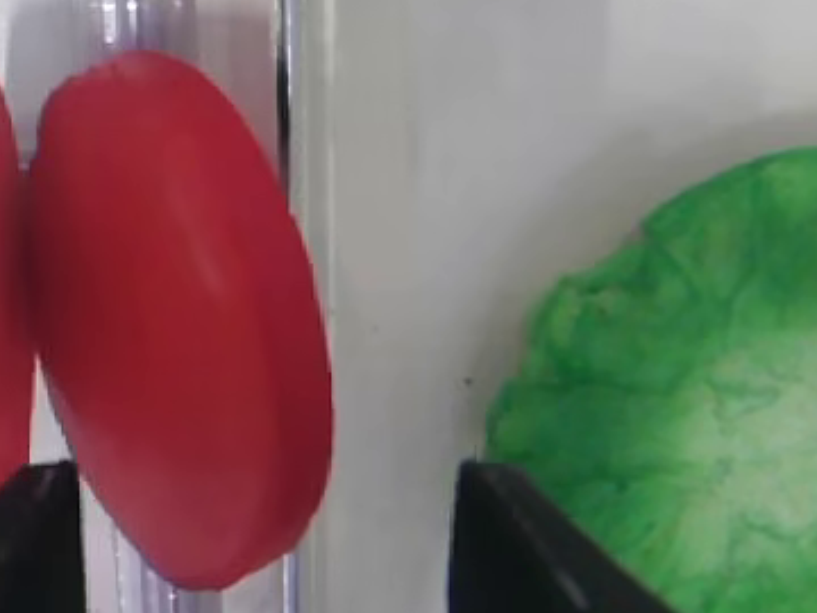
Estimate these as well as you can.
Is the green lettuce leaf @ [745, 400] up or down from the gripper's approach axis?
down
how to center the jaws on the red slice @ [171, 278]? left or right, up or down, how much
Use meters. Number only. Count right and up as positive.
(-0.012, 0.016)
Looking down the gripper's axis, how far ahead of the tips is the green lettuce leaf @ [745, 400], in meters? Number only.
0.076
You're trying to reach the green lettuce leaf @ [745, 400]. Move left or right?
right
